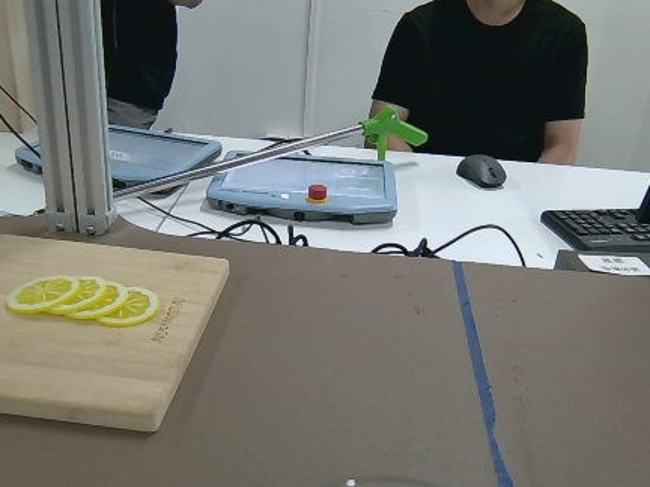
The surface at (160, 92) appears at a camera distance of 171 centimetres.
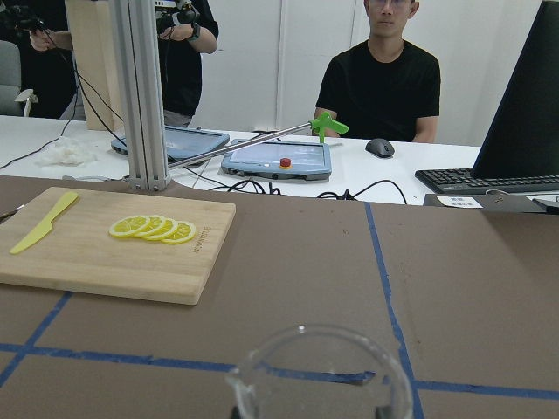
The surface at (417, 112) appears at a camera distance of 160 centimetres.
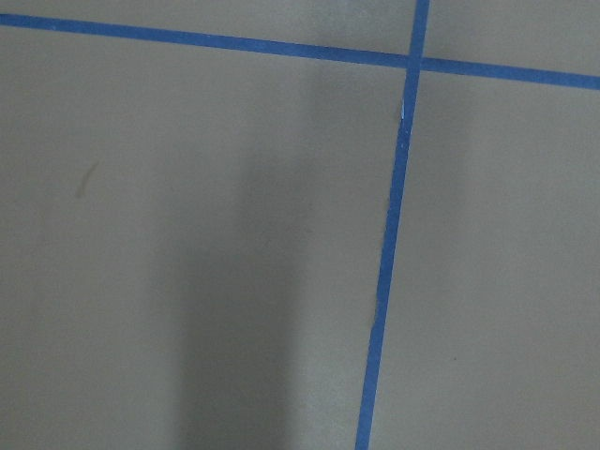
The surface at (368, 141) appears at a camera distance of 34 centimetres.
